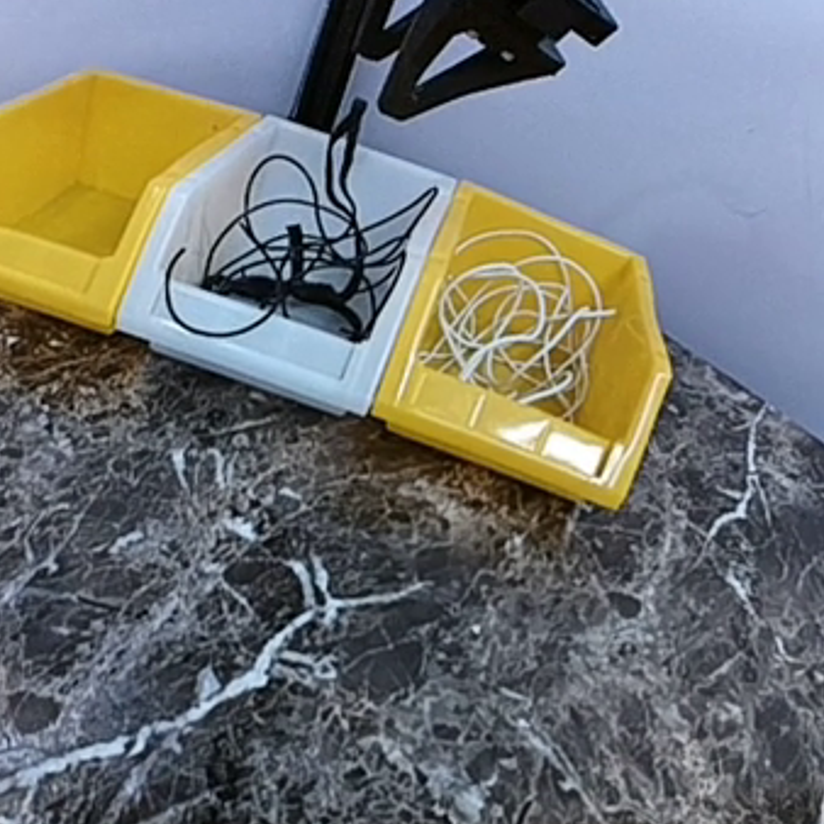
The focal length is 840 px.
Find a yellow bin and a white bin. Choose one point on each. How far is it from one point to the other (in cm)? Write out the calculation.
Yellow bin: at (581, 457), depth ≈ 36.8 cm
White bin: at (293, 359), depth ≈ 34.8 cm
Difference across the image ≈ 13.1 cm
Depth difference = 36.8 − 34.8 = 2.0 cm
Distance = √(difference across the image² + depth difference²) = √(13.1² + 2.0²) = 13.3 cm
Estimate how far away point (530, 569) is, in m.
0.364
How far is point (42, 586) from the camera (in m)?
0.267
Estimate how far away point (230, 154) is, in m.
0.379
